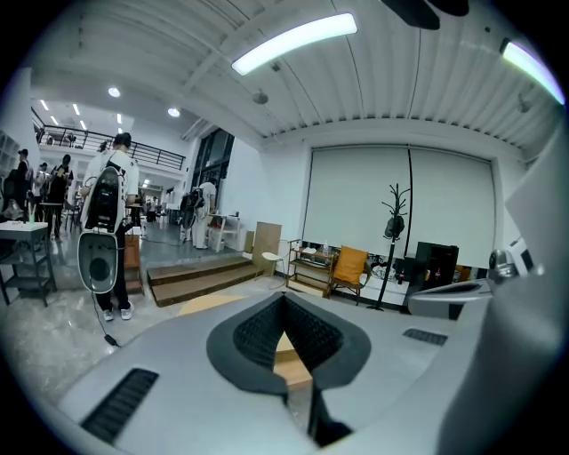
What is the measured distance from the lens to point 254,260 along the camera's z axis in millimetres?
2731

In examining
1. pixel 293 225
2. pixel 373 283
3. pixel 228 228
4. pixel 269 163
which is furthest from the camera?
pixel 228 228

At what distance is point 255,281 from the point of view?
2.176 meters

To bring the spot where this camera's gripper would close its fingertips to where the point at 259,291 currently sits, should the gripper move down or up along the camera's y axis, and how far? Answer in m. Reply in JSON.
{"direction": "down", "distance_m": 0.888}

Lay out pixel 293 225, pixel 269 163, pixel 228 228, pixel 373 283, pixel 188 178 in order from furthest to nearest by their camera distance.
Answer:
pixel 188 178
pixel 228 228
pixel 269 163
pixel 293 225
pixel 373 283

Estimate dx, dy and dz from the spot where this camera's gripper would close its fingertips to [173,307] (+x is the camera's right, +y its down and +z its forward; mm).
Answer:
(-1214, 825, 1006)

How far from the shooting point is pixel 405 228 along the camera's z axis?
1.616m

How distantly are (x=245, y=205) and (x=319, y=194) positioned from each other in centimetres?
168.9

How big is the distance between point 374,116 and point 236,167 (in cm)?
330.4

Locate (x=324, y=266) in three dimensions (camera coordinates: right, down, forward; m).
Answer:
(0.674, 0.622, 2.075)

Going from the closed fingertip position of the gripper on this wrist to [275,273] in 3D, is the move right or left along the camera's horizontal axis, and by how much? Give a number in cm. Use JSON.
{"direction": "left", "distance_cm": 16.5}

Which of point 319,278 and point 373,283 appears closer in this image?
point 373,283

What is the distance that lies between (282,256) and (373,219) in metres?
1.705

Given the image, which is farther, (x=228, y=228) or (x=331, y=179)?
(x=228, y=228)

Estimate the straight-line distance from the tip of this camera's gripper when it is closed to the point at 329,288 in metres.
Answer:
2.075

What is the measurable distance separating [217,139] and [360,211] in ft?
18.790

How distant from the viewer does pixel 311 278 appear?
7.107ft

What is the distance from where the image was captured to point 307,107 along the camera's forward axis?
1.712m

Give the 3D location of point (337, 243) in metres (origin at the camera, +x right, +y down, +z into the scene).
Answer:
(0.916, 0.275, 2.175)

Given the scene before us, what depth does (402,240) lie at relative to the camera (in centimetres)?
163.8

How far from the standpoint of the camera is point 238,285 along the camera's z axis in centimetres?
192.2

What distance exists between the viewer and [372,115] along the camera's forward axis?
154.8 cm

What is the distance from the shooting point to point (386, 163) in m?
1.767

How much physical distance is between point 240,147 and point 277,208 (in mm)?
2287

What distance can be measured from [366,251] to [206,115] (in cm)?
328.4

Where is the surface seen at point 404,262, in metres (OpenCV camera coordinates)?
(1.811, 0.521, 1.570)

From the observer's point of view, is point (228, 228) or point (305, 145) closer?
point (305, 145)
